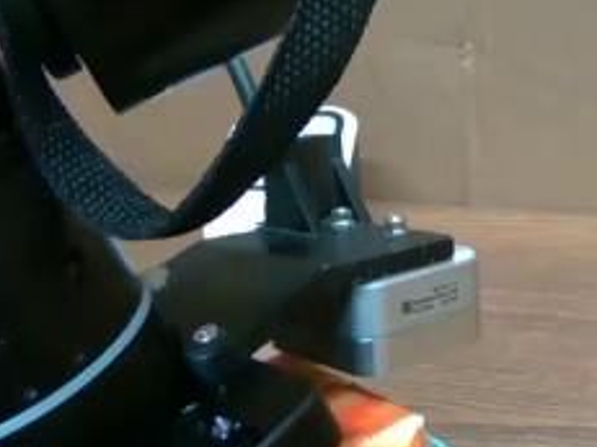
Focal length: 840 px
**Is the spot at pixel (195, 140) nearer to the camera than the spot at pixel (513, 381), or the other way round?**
the spot at pixel (513, 381)

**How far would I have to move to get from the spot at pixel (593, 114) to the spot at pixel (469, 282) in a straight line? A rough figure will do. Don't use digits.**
forty-two centimetres

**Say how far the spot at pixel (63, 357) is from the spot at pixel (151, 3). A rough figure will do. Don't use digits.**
six centimetres

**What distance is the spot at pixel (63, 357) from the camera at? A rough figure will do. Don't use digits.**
fourteen centimetres

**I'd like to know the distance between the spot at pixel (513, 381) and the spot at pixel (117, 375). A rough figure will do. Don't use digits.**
thirty-two centimetres

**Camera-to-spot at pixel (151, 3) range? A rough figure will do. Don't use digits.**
fourteen centimetres

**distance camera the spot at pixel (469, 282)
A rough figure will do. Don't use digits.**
twenty centimetres

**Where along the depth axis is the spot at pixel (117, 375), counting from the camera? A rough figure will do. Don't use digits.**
fifteen centimetres

